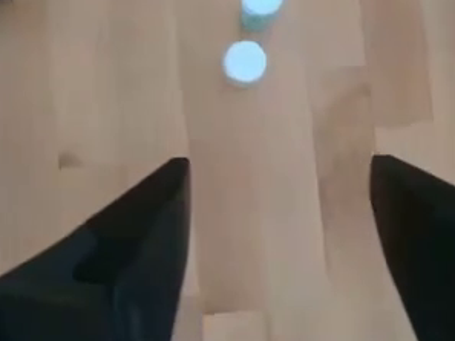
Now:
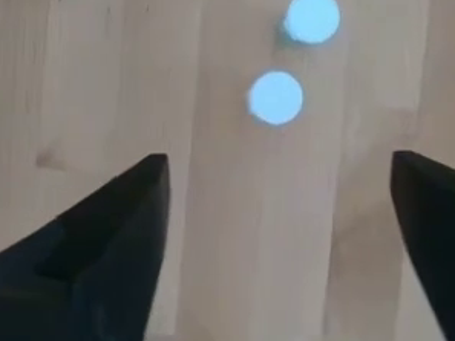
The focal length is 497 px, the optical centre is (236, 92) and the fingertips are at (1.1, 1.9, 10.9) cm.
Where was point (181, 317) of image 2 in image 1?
[203, 275]
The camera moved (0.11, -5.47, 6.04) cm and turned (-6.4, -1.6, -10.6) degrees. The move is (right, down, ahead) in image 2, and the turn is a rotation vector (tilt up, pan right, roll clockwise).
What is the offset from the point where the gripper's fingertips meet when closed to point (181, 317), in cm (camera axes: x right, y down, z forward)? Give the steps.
Match in image 1: (203, 275)
Lens distortion: small
Corrected for the turn = (203, 275) rotated by (6.4, 1.6, 10.6) degrees = (191, 207)
Parallax in y = 207 - 317 = -110 px
Pixels from centre = 207 - 92 = 115 px
Depth = (focal length × move down - pixels from centre × move ahead) / parallax = (497 × (-5.47) - 115 × 6.04) / (-110) = (-2718.59 - 694.6) / (-110) = -3413.19 / (-110) = 31.0 cm
Right of the camera = (x - centre x) × depth / focal length = (181 - 236) × 31.0 / 497 = -3.4 cm
Down from the camera = (y - centre y) × depth / focal length = (317 - 92) × 31.0 / 497 = 14.0 cm
From the fingertips = (right, down, depth) - fingertips = (-3.4, 14.0, 31.0) - (1.1, 1.9, 10.9) = (-4.5, 12.1, 20.1) cm
Between the fingers? no
